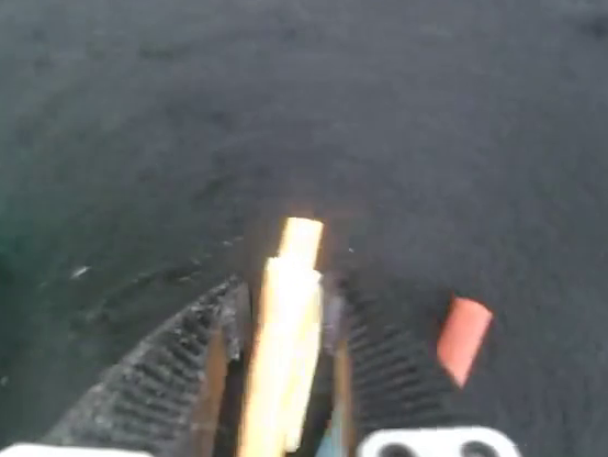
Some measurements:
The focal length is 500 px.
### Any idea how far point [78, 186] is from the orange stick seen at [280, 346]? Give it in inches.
approximately 2.4in

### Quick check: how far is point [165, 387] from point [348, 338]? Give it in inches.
approximately 1.5in

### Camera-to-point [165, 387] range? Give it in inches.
approximately 3.6in

